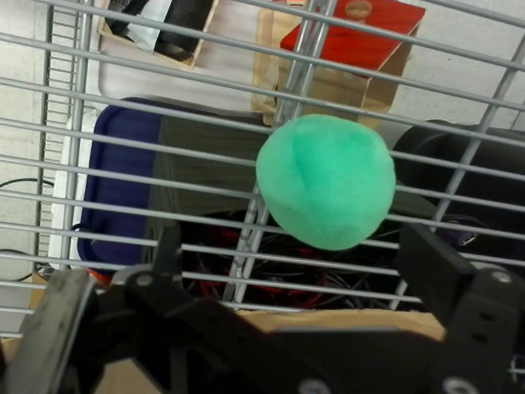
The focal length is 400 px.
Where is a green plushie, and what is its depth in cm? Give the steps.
Position in the image: (326, 177)
Endpoints: (257, 158), (391, 203)
Size in pixels = sqrt((391 - 257)^2 + (203 - 158)^2) = 141 px
Actual size: about 6.4 cm
Distance from the camera = focal length * actual size / size in pixels = 400 * 6.4 / 141 = 18.2 cm
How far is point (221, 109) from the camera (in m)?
0.622
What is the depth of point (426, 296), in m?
0.141
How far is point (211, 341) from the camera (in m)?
0.085
